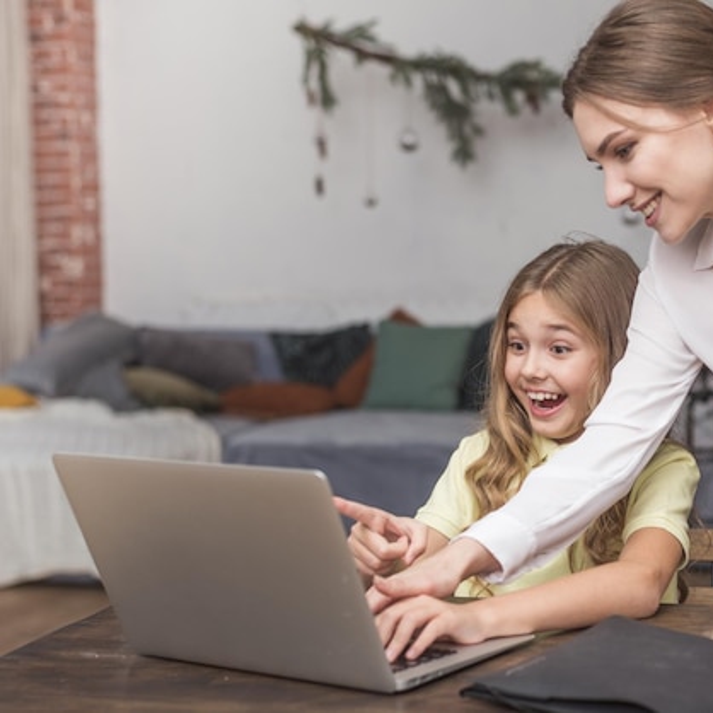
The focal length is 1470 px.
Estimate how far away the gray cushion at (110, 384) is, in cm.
554.7
